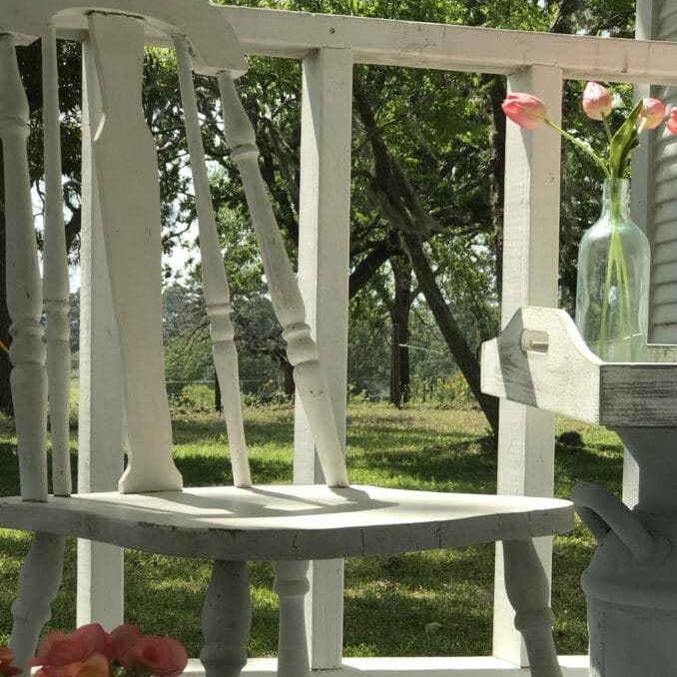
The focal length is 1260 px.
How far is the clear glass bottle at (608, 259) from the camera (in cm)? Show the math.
Edge pixels: (617, 179), (609, 362)
Real size ≈ 21.4 cm
Size in the image = sqrt((617 - 609)^2 + (362 - 179)^2) = 183 px
Distance = focal length * real size / size in the image = 1260 * 21.4 / 183 = 147.3 cm
